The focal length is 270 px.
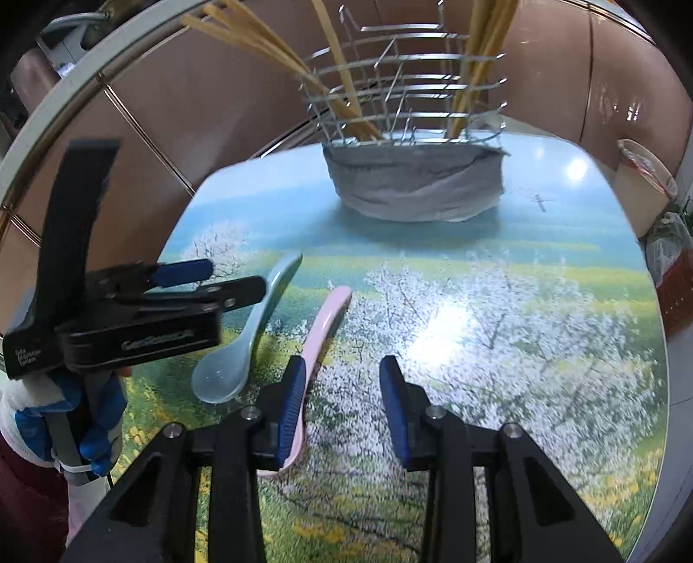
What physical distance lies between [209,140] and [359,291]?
39.1cm

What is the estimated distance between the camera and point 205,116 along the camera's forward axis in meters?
0.329

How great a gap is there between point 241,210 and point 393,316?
0.777 ft

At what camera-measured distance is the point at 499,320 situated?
16.0 cm

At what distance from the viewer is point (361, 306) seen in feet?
0.647

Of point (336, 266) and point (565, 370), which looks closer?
point (565, 370)

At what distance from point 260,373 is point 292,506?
0.108m

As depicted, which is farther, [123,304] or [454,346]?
[454,346]

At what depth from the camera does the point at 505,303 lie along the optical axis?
6.43 inches

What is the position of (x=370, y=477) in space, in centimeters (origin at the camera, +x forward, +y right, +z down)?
(13.8, 1.8, 11.8)

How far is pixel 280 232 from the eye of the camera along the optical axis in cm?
26.3

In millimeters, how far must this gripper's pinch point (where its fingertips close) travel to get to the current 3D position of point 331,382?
55

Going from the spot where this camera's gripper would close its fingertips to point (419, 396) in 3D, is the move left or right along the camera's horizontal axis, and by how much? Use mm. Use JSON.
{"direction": "right", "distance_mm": 26}

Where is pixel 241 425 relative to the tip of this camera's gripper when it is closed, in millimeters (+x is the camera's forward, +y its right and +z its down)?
(-62, -31, 3)

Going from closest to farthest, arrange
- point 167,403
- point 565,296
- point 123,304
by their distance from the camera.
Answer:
point 123,304 → point 565,296 → point 167,403

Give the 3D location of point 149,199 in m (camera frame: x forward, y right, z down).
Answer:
(0.347, -0.332, -0.159)

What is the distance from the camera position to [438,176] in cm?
15.9

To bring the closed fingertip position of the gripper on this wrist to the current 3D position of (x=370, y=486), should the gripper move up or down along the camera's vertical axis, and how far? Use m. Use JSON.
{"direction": "down", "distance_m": 0.087}

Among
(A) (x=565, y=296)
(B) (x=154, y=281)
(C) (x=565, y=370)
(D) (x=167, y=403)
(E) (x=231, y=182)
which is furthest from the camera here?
(E) (x=231, y=182)

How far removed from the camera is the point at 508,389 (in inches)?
5.41

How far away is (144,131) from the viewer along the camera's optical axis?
0.272m

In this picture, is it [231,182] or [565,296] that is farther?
[231,182]

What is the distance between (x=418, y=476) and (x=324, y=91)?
0.257 meters

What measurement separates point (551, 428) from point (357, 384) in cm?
13.8

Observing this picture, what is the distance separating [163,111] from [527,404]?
1.824 feet

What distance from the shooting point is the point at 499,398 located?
0.450 feet

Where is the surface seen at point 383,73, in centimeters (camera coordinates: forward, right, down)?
(48.2, 9.8, -53.2)
